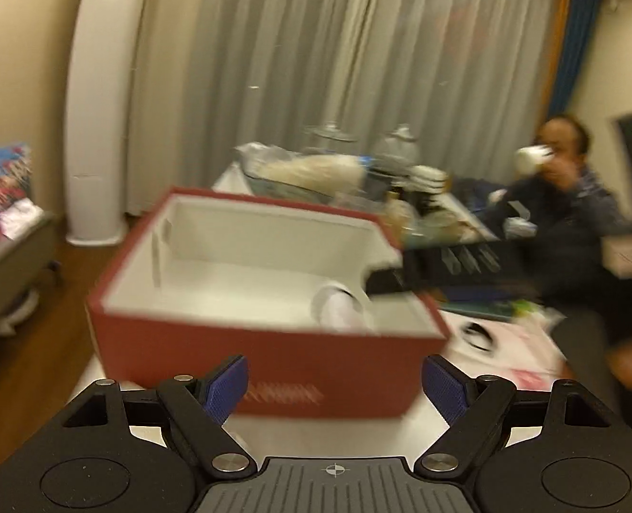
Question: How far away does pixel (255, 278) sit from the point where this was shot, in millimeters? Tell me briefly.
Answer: Measured from the camera, pixel (255, 278) is 432 millimeters away.

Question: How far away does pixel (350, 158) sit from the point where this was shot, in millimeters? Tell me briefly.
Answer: Measured from the camera, pixel (350, 158) is 651 millimeters away.

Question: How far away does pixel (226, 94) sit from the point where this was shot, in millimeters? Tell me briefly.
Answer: Measured from the camera, pixel (226, 94) is 1940 millimeters away.

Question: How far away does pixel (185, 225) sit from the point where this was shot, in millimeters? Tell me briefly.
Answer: Measured from the camera, pixel (185, 225) is 415 millimeters away.

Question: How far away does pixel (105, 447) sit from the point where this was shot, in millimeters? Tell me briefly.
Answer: Measured from the camera, pixel (105, 447) is 57 millimeters away.

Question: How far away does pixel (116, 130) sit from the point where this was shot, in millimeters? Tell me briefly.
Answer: Measured from the camera, pixel (116, 130) is 1554 millimeters away.

